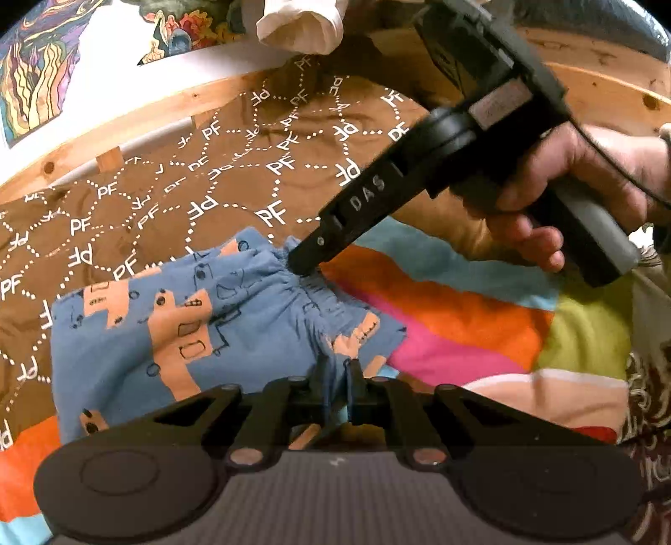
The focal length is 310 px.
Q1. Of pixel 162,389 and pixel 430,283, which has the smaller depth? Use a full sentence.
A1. Depth-wise, of pixel 162,389 and pixel 430,283, the nearer is pixel 162,389.

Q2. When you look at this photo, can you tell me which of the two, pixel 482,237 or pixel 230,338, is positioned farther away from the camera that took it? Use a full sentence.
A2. Comparing how far pixel 482,237 and pixel 230,338 are from the camera, the farther is pixel 482,237.

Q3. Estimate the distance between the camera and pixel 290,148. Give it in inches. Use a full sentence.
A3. The image puts pixel 290,148 at a depth of 14.3 inches.

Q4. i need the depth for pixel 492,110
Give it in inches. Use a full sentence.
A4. Pixel 492,110 has a depth from the camera of 4.2 inches.

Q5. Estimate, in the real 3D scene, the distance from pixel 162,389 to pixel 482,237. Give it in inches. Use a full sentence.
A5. The segment joining pixel 162,389 and pixel 482,237 has a length of 10.3 inches.

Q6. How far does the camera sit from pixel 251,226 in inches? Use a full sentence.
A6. By my estimate, pixel 251,226 is 11.1 inches from the camera.

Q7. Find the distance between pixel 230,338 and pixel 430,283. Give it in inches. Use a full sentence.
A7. Between pixel 230,338 and pixel 430,283, the distance is 5.8 inches.

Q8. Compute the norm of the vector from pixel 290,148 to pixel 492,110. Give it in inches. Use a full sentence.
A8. Measured point to point, pixel 290,148 and pixel 492,110 are 11.9 inches apart.

